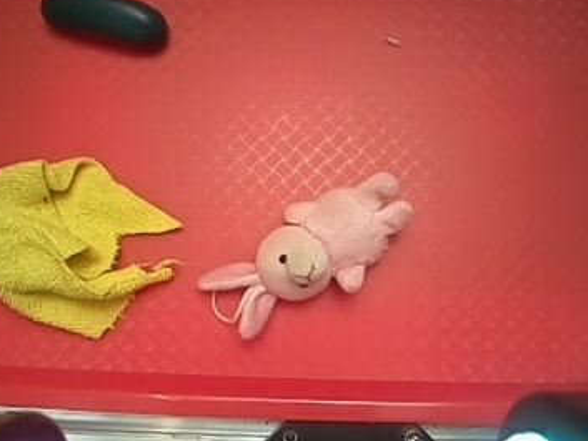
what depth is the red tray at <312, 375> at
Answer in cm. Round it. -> About 29 cm.
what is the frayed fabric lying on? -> a red textured surface
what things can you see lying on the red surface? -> a pink plush bunny, a yellow cloth, a dark rounded object and a tiny pale bit
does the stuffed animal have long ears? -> yes, it has two long floppy ears.
